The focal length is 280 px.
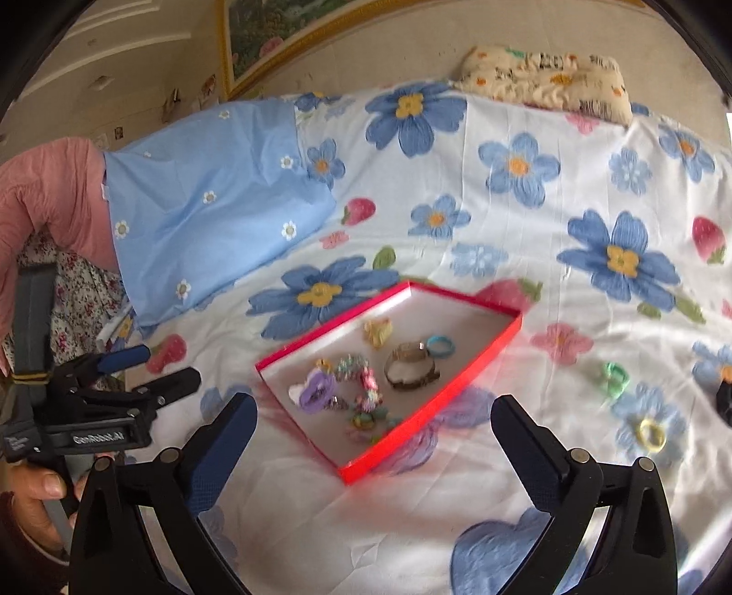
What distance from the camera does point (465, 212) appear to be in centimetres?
56.8

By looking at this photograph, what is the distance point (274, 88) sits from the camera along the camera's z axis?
98.3cm

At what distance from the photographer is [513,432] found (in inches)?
3.45

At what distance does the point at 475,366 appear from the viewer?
0.265m

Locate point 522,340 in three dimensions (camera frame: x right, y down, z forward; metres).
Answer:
(0.184, 0.033, 0.309)

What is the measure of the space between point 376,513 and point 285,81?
4.922 feet

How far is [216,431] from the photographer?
7.7 centimetres

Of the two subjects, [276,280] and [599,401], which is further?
[276,280]

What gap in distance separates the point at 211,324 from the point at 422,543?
0.487 metres

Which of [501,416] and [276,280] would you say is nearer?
[501,416]

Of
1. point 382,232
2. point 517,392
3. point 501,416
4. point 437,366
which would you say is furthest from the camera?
point 382,232

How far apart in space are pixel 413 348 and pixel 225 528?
0.878 feet

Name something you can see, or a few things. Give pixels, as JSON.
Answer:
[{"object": "green ring", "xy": [613, 378]}, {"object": "yellow ring", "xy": [652, 435]}]

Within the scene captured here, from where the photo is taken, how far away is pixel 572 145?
39.0 centimetres

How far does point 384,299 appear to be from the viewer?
44.3cm

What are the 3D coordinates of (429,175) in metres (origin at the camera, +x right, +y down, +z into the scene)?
(0.134, -0.317, 0.582)

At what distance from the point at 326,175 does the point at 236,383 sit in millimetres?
664

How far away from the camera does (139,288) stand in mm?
502
